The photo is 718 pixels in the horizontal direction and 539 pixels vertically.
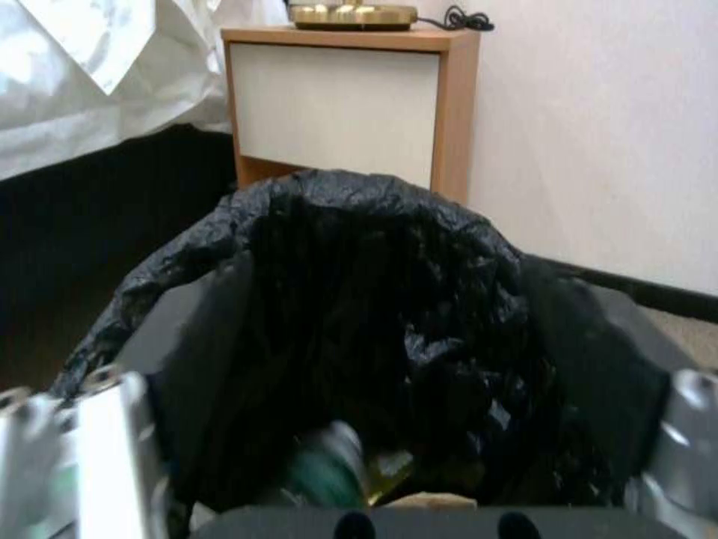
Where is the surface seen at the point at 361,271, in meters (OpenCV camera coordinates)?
(0.001, 0.001, 0.222)

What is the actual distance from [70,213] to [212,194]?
11.33 inches

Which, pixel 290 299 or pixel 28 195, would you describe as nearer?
pixel 290 299

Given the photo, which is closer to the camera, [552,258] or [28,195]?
[28,195]

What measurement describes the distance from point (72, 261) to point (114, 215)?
0.257 ft

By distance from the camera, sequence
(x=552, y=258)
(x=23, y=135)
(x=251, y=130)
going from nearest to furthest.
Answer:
(x=23, y=135) < (x=251, y=130) < (x=552, y=258)

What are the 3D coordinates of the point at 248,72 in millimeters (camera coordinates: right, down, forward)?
(-190, -251, 618)

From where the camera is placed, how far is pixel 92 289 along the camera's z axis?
1.845ft

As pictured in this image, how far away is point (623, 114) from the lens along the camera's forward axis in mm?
765

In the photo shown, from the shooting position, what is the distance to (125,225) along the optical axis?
0.607 meters

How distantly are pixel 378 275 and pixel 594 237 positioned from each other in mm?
835

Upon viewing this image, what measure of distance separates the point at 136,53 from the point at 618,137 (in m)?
0.896

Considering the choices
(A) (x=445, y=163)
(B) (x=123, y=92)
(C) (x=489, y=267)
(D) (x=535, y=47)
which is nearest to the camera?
(C) (x=489, y=267)

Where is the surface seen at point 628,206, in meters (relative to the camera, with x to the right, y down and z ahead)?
(0.599, -0.104, 0.809)

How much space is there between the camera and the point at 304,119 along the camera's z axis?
1.986 ft

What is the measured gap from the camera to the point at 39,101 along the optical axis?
411 millimetres

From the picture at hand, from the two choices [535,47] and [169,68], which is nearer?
[169,68]

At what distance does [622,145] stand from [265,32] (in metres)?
0.749

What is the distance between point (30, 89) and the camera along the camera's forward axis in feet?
1.317

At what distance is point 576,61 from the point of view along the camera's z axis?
771 millimetres

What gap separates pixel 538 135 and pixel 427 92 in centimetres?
45.8

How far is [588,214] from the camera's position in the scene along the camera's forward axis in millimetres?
846

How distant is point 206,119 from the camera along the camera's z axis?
0.638m
